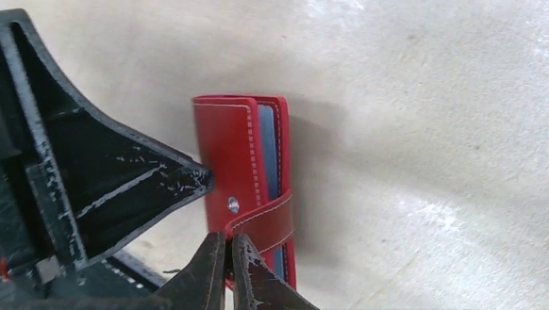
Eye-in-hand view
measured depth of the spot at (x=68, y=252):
6.0in
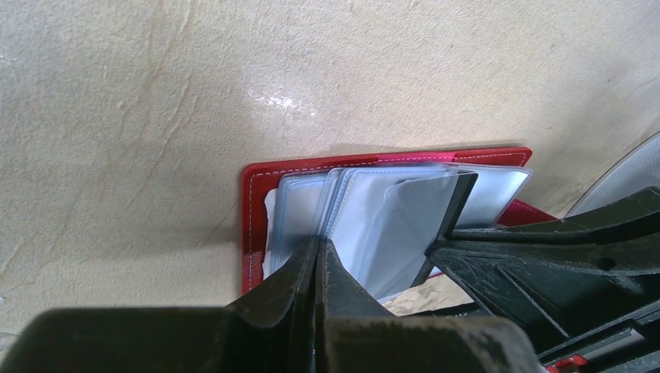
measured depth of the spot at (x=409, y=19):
4.5in
